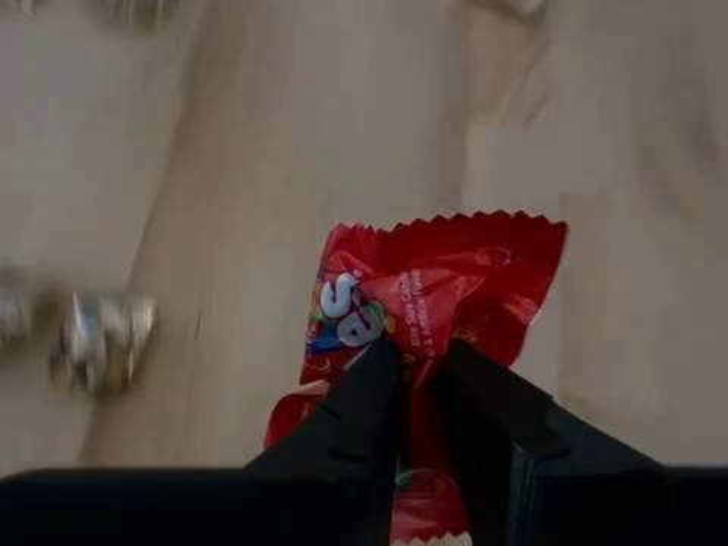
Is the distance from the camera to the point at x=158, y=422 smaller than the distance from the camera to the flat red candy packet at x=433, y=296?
No
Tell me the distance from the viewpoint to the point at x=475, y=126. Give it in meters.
0.249
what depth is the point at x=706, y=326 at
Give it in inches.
8.8
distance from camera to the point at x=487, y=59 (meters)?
0.265
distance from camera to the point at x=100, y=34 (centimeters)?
24.3
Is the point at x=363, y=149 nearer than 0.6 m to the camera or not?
Yes
